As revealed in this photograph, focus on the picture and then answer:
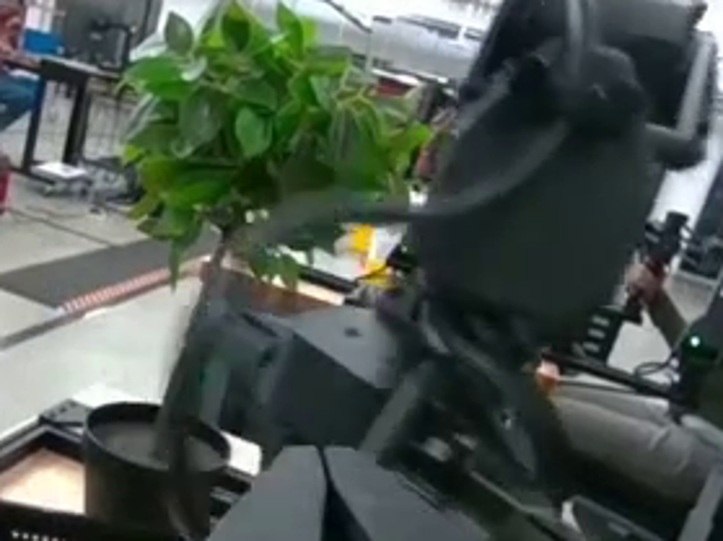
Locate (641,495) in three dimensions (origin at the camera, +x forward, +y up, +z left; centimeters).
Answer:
(191.9, -50.5, -61.8)

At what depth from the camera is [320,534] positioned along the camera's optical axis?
78mm

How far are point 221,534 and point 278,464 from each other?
21 mm

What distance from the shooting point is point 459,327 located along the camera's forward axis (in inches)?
11.66

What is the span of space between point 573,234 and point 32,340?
135.90 inches

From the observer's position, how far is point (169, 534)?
1.983 ft

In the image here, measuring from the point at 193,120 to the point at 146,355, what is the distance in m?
3.256

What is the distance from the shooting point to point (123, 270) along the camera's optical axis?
189.27 inches

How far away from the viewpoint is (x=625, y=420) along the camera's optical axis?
1.960m

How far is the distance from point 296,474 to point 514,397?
0.196 metres

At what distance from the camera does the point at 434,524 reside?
0.080 m

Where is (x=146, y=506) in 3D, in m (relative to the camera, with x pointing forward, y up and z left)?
(0.596, -0.174, 0.159)

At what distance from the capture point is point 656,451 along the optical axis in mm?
1911

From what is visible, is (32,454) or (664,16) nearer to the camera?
(664,16)

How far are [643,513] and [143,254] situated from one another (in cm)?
391.3

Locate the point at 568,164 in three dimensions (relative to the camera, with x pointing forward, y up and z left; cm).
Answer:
(29.6, 3.5, -6.8)

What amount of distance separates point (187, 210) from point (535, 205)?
0.297 m

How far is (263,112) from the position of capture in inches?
20.47

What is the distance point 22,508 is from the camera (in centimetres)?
56.7

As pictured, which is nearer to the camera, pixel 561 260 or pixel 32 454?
pixel 561 260
